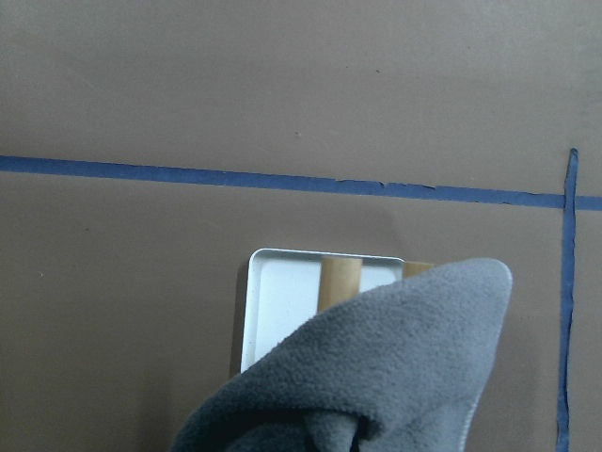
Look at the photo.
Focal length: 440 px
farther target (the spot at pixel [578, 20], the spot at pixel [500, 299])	The spot at pixel [578, 20].
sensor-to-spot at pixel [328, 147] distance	11.8 inches.
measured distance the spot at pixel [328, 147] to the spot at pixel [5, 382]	10.3 inches.
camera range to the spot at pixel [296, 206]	11.7 inches.
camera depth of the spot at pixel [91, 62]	11.5 inches.
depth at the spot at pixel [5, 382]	11.0 inches.
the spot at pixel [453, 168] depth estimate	12.1 inches.
